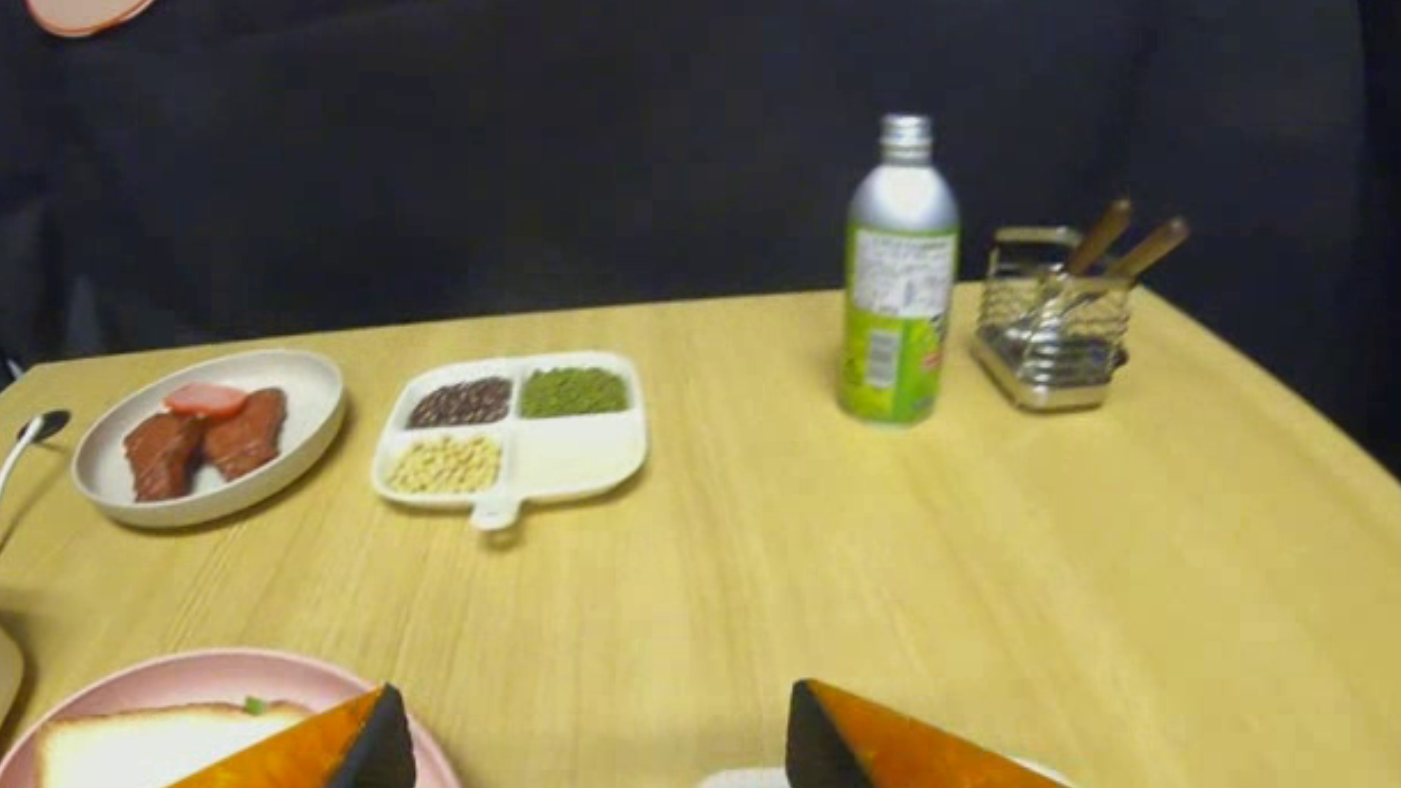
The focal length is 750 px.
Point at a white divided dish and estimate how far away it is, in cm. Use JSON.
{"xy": [508, 428], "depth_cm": 47.6}
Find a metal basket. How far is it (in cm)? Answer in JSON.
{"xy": [1053, 318], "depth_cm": 41.4}
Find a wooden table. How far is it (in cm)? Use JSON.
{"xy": [949, 570], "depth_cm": 33.5}
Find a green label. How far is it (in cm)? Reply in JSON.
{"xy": [901, 276], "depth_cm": 39.4}
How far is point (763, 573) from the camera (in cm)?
35.3
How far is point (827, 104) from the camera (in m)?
0.618
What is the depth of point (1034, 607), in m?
0.302
